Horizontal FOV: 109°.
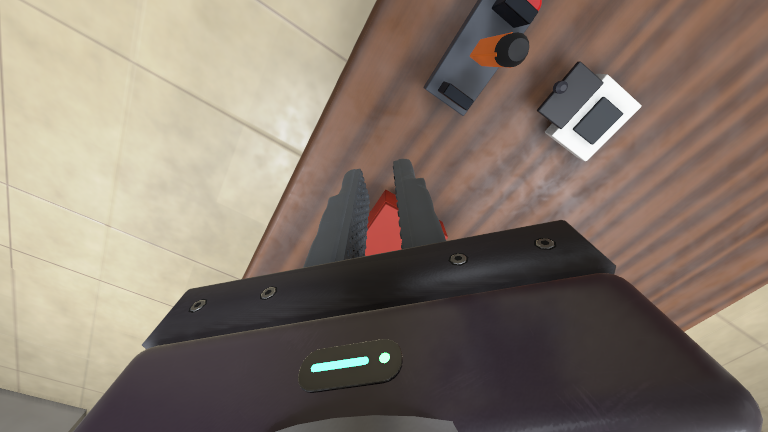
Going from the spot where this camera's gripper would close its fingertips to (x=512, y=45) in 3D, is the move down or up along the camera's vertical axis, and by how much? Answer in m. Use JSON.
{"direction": "up", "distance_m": 0.128}

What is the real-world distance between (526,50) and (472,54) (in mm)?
99

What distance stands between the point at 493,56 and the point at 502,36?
20 millimetres

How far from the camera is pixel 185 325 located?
0.070 metres

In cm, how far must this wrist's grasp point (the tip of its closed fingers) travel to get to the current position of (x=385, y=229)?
29.0

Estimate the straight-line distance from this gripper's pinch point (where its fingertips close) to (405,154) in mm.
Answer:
296

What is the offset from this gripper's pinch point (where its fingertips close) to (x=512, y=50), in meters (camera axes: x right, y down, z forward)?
(0.117, -0.125, 0.063)

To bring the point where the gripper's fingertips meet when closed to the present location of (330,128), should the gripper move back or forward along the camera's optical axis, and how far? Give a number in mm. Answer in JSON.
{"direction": "forward", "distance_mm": 261}

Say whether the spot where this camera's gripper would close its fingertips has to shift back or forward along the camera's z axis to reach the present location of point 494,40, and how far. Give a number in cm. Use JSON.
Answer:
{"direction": "forward", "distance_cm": 9.9}

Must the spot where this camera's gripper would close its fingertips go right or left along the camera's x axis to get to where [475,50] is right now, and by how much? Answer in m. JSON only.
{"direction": "right", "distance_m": 0.111}

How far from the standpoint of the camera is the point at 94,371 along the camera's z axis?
6.934ft

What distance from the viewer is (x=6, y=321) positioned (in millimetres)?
1841

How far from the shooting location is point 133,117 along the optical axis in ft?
3.947

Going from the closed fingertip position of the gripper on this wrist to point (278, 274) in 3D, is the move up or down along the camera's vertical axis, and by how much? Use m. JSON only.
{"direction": "down", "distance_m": 0.040}

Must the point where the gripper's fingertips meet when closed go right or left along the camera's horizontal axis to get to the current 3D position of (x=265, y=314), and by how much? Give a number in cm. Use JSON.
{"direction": "left", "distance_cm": 2.7}

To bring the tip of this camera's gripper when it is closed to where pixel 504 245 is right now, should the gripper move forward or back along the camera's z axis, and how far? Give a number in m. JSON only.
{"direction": "back", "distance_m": 0.115}

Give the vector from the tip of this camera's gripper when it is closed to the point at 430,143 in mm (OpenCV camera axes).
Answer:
(79, -97, 273)

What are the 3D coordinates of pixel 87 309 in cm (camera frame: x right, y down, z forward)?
(-191.5, 60.4, 178.4)

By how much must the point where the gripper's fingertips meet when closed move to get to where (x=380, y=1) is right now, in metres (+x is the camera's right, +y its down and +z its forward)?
(-0.003, -0.262, 0.183)
